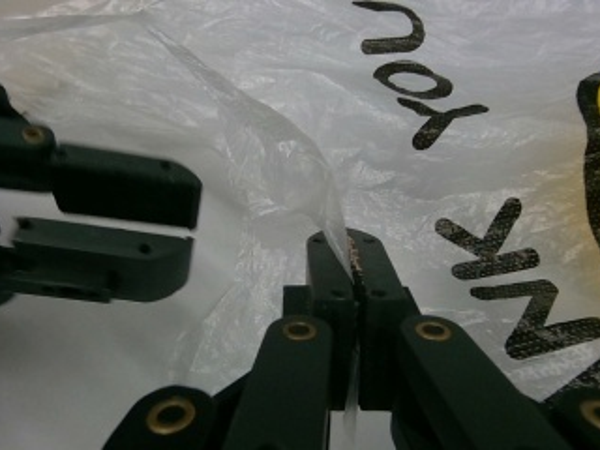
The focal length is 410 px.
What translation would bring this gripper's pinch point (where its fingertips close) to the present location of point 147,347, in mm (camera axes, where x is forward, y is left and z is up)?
(46, 69, -40)

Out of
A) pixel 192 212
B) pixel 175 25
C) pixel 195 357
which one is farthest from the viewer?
pixel 175 25

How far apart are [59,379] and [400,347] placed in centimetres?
15.0

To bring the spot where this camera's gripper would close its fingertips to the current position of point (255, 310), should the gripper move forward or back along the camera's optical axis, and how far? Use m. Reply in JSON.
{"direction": "forward", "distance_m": 0.038}

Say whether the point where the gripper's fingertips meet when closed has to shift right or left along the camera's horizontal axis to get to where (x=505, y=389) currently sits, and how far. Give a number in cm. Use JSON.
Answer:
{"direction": "right", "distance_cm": 1.9}

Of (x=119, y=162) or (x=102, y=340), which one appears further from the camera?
(x=102, y=340)

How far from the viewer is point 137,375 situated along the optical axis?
154 millimetres

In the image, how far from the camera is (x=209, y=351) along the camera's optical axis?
0.467ft

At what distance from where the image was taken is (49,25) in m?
0.284

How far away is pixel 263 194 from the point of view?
0.171 metres

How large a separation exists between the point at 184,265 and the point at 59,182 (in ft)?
0.159

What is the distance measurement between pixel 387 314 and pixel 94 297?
0.079 meters

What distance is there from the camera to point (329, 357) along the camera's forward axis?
0.206 ft

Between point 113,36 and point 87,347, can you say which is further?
point 113,36

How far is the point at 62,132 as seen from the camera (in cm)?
23.0

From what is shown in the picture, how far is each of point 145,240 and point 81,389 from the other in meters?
0.090

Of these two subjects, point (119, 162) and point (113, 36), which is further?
point (113, 36)

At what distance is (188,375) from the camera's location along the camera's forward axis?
0.455 feet

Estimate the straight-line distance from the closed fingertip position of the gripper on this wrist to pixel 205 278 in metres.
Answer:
0.072

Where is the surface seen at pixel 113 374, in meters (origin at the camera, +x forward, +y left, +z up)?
(0.156, 0.072, -0.058)

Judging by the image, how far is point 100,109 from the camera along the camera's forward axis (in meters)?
0.234

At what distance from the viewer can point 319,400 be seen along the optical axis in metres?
0.054

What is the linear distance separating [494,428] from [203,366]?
4.32 inches

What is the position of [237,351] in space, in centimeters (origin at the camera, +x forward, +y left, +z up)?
(14.1, 2.2, -4.4)

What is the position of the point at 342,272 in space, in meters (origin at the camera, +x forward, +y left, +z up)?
(0.088, -0.009, -0.010)

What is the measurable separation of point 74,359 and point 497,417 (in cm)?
16.4

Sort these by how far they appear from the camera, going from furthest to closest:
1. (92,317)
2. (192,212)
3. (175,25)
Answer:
(175,25) → (92,317) → (192,212)
